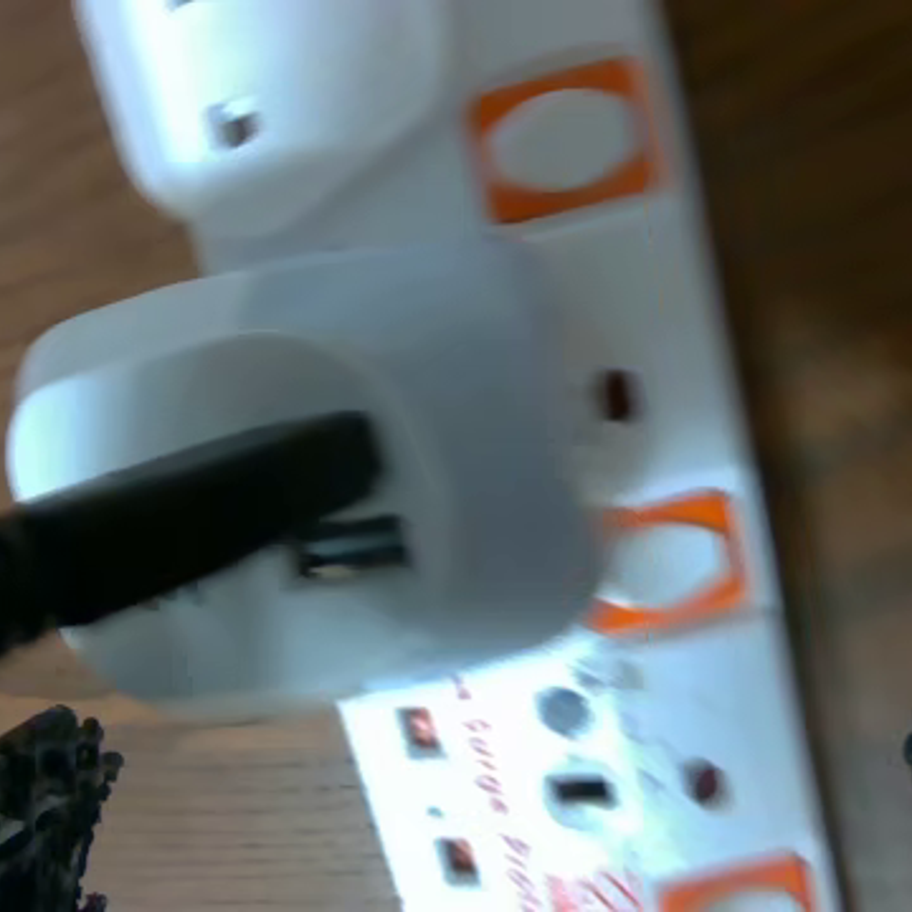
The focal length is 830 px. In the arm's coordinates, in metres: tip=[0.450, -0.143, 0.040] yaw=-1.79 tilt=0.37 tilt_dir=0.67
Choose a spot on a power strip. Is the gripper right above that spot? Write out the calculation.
Power strip: at (591, 771)
Spot straight below the gripper: (523, 661)
Error right in the picture ~ 0.011 m
Error up in the picture ~ -0.016 m
Picture right, in the arm's axes = (cos(yaw), sin(yaw)) = (cos(-1.79), sin(-1.79)) = (-0.217, -0.976)
Picture up, in the arm's axes = (-sin(yaw), cos(yaw)) = (0.976, -0.217)
Move = error right * picture right + error up * picture up = 0.011 * (-0.217, -0.976) + (-0.016) * (0.976, -0.217) = (-0.018, -0.007) m
Target = tip + move = (0.450, -0.143) + (-0.018, -0.007) = (0.432, -0.150) m
Length of the move = sqrt((-0.018)**2 + (-0.007)**2) = 0.019 m
Lined up (within 0.02 m)? 0.019 < 0.02, so yes
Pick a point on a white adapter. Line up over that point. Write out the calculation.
White adapter: at (406, 338)
Spot straight below the gripper: (523, 661)
Error right in the picture ~ -0.004 m
Error up in the picture ~ 0.048 m
Picture right, in the arm's axes = (cos(yaw), sin(yaw)) = (cos(-1.79), sin(-1.79)) = (-0.217, -0.976)
Picture up, in the arm's axes = (-sin(yaw), cos(yaw)) = (0.976, -0.217)
Move = error right * picture right + error up * picture up = -0.004 * (-0.217, -0.976) + 0.048 * (0.976, -0.217) = (0.048, -0.007) m
Target = tip + move = (0.450, -0.143) + (0.048, -0.007) = (0.498, -0.150) m
Length of the move = sqrt(0.048**2 + (-0.007)**2) = 0.049 m
Already lined up (within 0.02 m)? 0.049 >= 0.02, so no
